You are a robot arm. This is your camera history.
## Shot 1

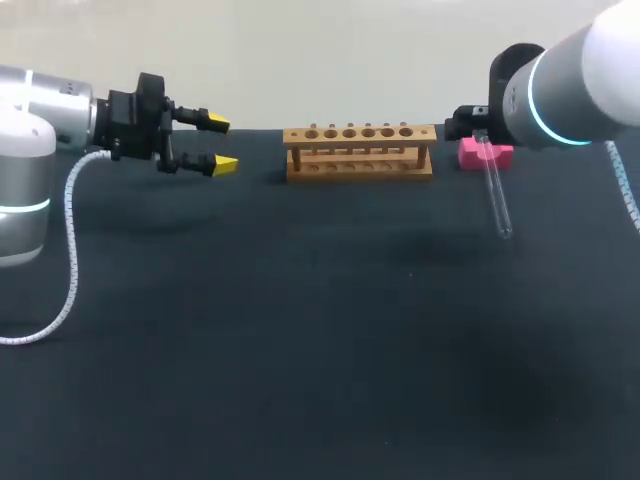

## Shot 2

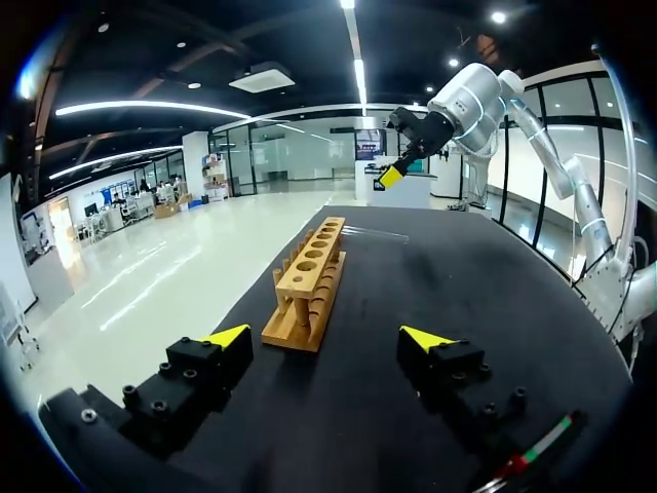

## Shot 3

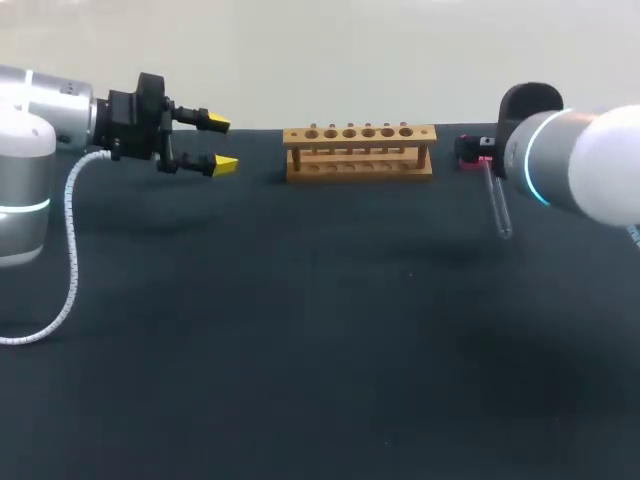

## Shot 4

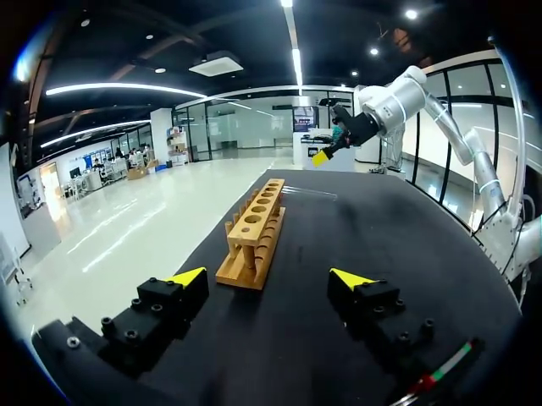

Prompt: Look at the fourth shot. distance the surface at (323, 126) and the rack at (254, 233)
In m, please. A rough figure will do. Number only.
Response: 5.8

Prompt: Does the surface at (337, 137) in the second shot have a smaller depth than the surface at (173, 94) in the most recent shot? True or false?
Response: False.

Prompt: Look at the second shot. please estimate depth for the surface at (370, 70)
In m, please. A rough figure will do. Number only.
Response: 2.8

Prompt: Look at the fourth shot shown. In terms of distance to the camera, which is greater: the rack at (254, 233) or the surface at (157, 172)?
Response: surface at (157, 172)

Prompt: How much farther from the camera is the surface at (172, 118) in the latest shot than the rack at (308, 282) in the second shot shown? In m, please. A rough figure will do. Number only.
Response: 5.1

